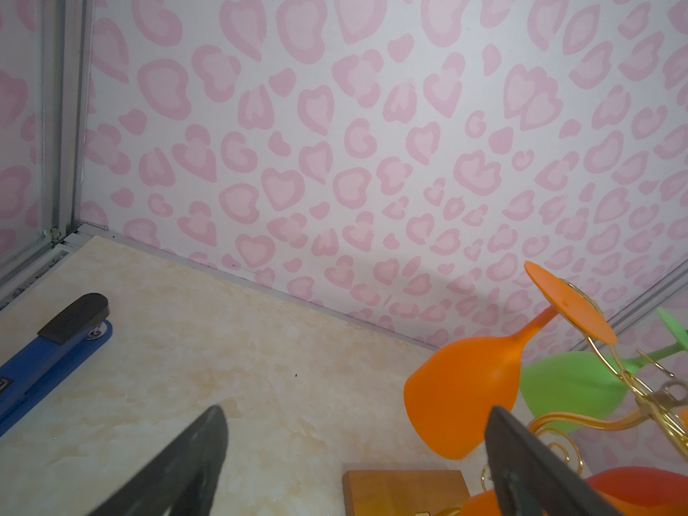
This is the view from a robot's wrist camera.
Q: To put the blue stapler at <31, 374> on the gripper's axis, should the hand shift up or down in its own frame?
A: Down
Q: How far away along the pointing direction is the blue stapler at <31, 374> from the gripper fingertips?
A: About 5.3 inches
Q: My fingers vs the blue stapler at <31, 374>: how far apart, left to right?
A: 12.1 inches left
